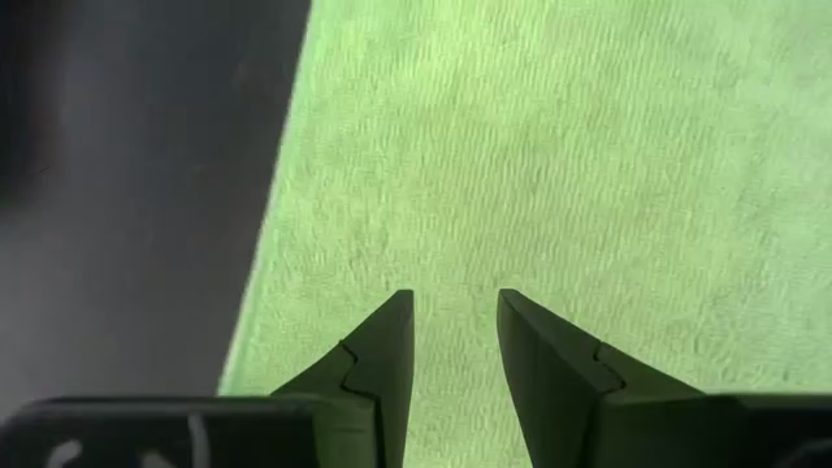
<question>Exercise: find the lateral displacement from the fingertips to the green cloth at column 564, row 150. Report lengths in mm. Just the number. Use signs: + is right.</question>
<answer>+38</answer>
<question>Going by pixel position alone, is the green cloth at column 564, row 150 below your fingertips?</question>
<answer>no</answer>
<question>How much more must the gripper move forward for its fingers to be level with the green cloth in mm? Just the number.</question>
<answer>44</answer>
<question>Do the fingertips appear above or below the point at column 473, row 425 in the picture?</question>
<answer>above</answer>
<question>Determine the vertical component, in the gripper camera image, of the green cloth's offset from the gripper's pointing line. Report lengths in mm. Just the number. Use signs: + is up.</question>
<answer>+35</answer>
